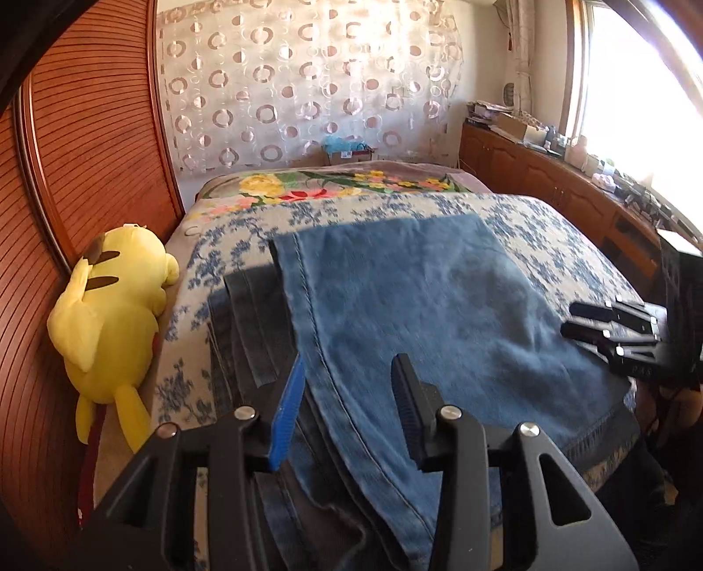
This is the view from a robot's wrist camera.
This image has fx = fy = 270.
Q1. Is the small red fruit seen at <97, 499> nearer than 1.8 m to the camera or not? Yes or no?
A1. This image doesn't seem to have a small red fruit in it.

Q2. distance from camera to the flowered bedspread seen at <549, 246>? Tell me briefly.
A2. Somewhere near 0.343 m.

Q3. Which sits in front relative to the camera, the spot at pixel <273, 124> or the spot at pixel <577, 331>? Answer in a sentence.
A3. The spot at pixel <577, 331> is in front.

Q4. Give the 3D distance separating the spot at pixel <558, 253> and the spot at pixel <316, 156>. Tell me briefly.
A4. About 1.893 m apart.

Q5. Looking at this photo, what's the depth of the floral blanket seen at <330, 182>? Answer in a sentence.
A5. It's 1.165 m away.

